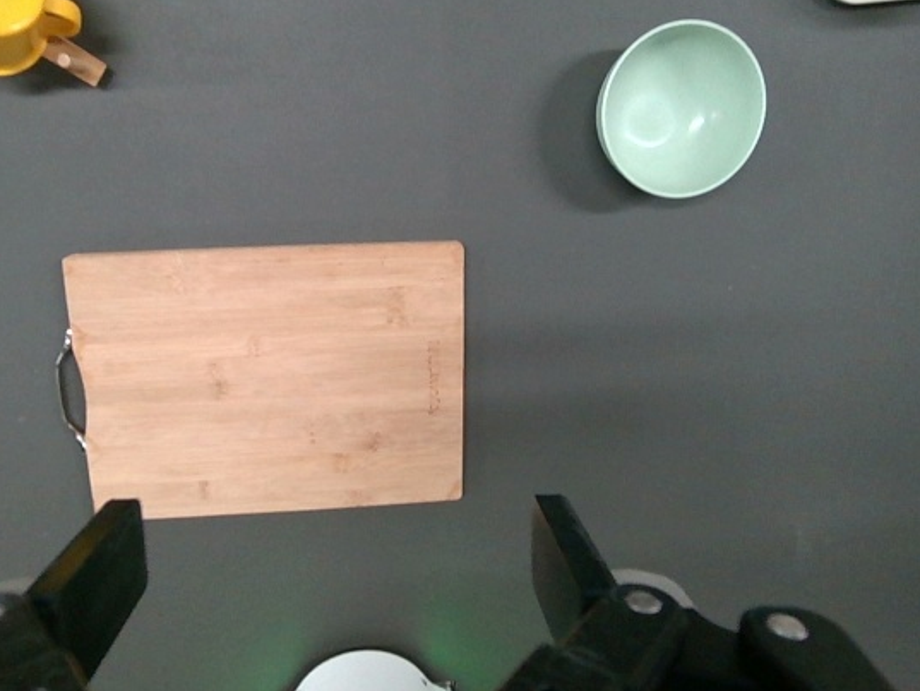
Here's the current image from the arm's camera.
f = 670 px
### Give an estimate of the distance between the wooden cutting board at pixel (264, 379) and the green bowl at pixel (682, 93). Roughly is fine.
Approx. 43 cm

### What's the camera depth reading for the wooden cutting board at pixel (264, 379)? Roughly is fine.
Approx. 57 cm

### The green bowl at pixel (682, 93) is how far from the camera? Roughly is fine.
Approx. 55 cm

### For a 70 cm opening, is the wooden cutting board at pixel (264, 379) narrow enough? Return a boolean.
True

